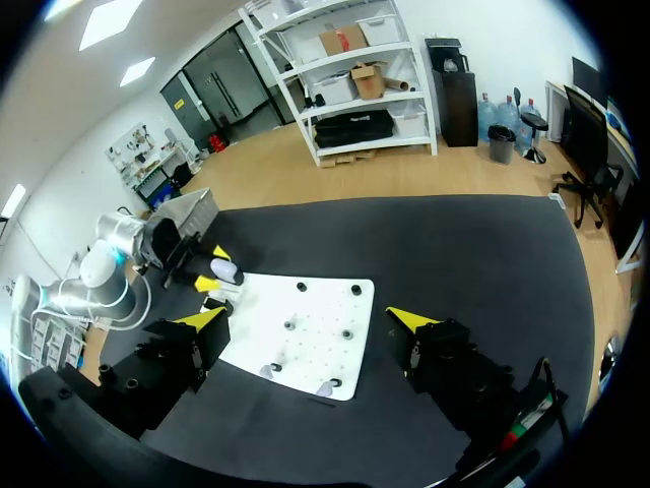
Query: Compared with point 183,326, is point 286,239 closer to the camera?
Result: no
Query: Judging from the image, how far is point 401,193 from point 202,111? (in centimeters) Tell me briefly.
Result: Around 389 centimeters, point to point.
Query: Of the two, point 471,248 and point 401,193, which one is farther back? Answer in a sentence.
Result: Point 401,193 lies farther out.
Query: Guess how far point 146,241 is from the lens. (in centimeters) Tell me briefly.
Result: Depth: 29 centimeters.
